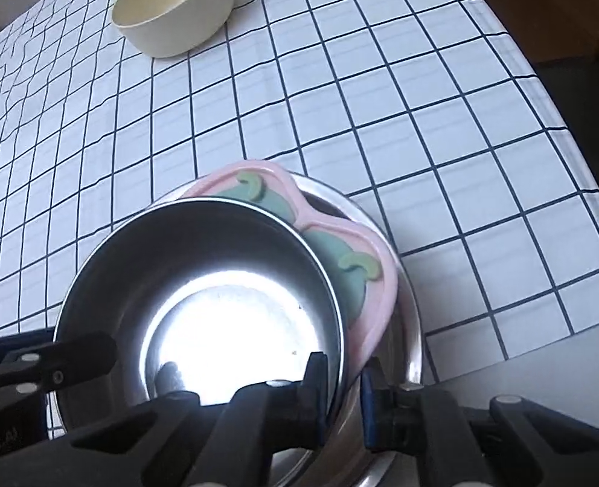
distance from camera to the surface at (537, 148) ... 24 centimetres.
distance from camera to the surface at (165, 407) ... 9 centimetres.
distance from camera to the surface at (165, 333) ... 20 centimetres.
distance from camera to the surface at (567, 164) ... 23 centimetres.
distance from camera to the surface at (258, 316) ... 19 centimetres.
